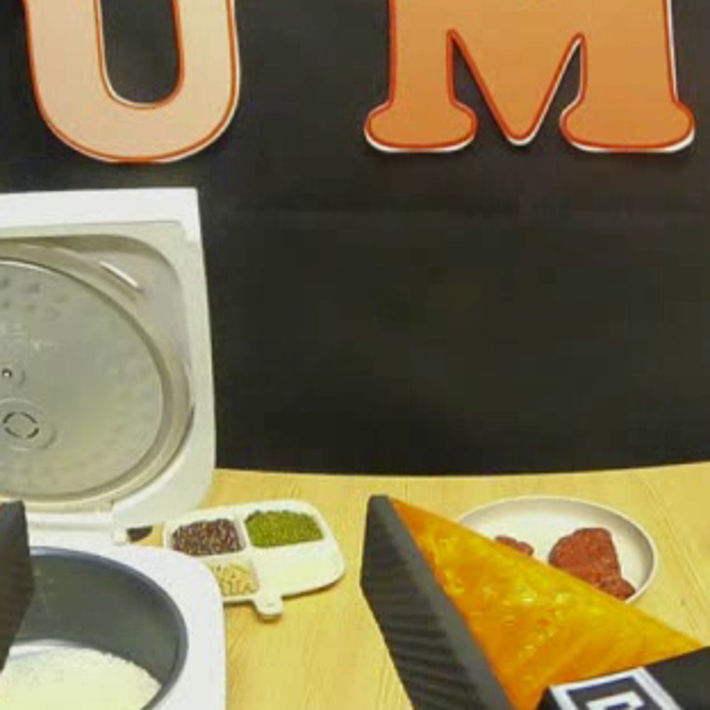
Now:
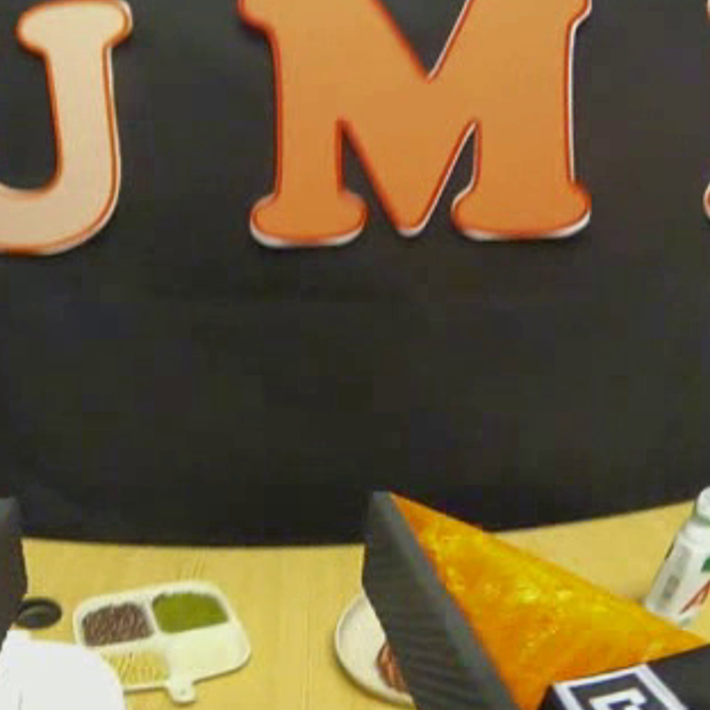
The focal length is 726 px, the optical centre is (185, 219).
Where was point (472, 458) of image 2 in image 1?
[582, 378]
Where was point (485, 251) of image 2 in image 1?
[594, 164]
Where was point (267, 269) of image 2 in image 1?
[380, 179]
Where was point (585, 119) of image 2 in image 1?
[685, 38]
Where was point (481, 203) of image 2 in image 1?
[588, 117]
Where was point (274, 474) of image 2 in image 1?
[378, 394]
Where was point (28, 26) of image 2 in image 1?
out of view
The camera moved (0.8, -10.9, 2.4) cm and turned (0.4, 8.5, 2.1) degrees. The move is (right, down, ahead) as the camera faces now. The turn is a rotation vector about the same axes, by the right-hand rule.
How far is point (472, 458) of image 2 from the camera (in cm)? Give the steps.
Match in image 1: (582, 378)
Lens distortion: too large to triangulate
Depth by eye ≈ 74.4 cm
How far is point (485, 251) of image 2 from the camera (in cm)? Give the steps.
Match in image 1: (594, 164)
Lens distortion: too large to triangulate
Depth by eye ≈ 69.6 cm
